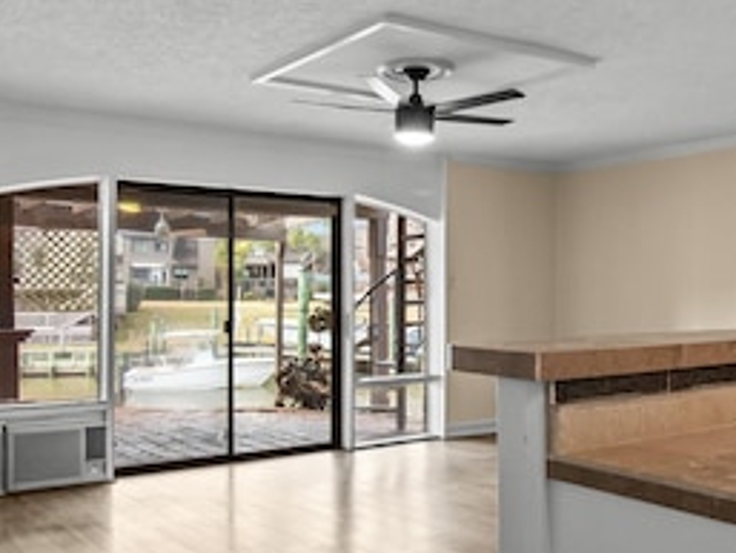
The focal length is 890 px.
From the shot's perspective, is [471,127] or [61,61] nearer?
[61,61]

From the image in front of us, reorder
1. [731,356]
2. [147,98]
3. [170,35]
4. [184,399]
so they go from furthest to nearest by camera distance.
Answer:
[184,399], [147,98], [170,35], [731,356]

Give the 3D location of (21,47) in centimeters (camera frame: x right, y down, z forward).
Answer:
(-172, -114, 466)

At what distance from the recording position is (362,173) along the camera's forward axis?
24.6 ft

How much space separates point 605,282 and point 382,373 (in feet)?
7.29

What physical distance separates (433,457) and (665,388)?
508cm

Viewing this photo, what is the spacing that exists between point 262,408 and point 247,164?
6.30 feet

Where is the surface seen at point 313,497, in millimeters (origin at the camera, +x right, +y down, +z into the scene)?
(-332, 1405, 5628)

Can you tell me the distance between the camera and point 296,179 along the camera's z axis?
7.15 m

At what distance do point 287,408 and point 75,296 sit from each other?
2.00 meters

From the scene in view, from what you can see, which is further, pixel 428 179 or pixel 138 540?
pixel 428 179

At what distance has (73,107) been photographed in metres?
6.05

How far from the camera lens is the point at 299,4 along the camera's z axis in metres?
3.94

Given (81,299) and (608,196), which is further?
(608,196)

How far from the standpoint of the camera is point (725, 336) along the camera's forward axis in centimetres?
223

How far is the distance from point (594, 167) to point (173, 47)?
469 cm

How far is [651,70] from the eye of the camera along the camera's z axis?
4.98 m

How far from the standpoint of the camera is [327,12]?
405cm

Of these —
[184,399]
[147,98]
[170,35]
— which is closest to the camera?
[170,35]

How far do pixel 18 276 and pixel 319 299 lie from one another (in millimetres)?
2360

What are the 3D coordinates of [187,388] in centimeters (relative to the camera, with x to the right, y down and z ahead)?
(-135, 86, 684)

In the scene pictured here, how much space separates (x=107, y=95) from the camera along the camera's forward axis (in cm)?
571

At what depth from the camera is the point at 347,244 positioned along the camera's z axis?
7.38m
